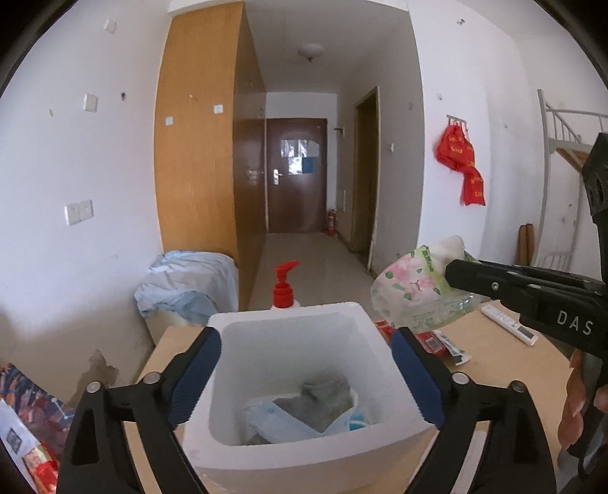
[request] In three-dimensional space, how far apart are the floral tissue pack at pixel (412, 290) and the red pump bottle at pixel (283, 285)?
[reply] About 7.5 in
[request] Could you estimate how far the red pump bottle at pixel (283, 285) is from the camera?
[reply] About 11.5 in
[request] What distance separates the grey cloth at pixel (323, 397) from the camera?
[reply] About 10.3 in
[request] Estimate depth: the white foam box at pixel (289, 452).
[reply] About 4.3 in
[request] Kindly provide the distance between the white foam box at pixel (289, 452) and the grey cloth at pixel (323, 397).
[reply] About 6.5 in
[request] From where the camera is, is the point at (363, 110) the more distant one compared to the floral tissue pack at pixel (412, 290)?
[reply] Yep
